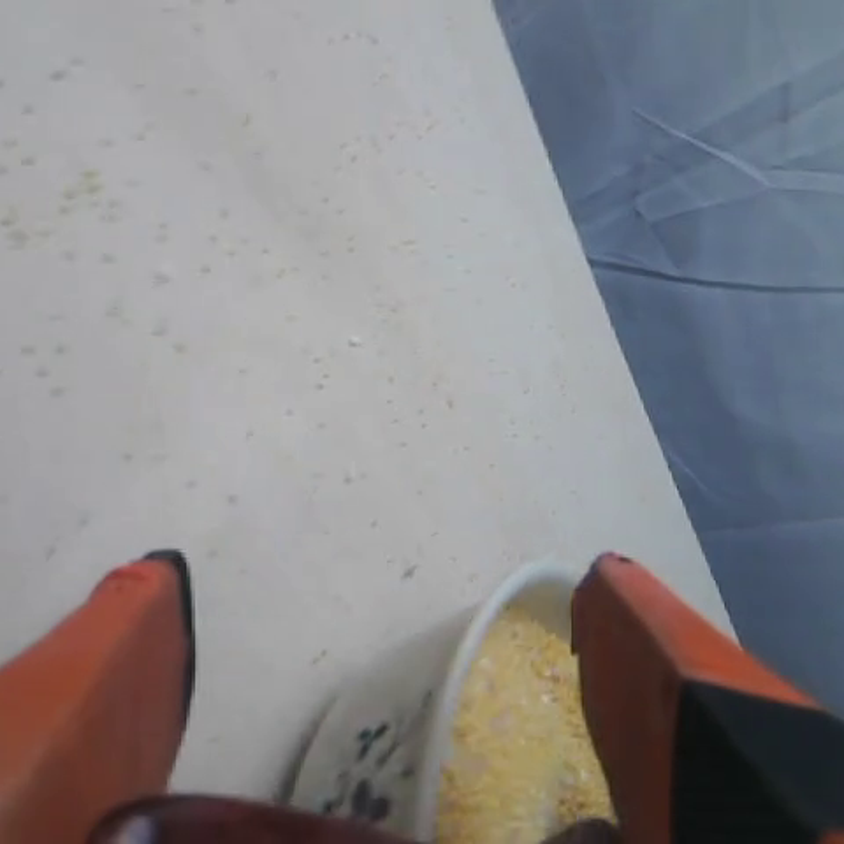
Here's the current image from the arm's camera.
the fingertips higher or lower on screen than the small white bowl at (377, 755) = higher
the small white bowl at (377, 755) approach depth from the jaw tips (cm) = 2
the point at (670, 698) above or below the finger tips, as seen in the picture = below
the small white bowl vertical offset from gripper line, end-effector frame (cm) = down 4
